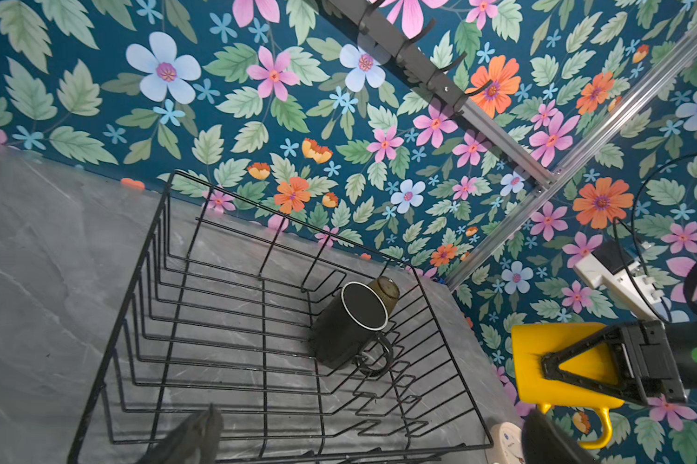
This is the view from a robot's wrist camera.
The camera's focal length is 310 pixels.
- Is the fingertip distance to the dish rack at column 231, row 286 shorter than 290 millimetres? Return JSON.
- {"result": false}
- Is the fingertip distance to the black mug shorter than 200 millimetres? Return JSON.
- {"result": false}
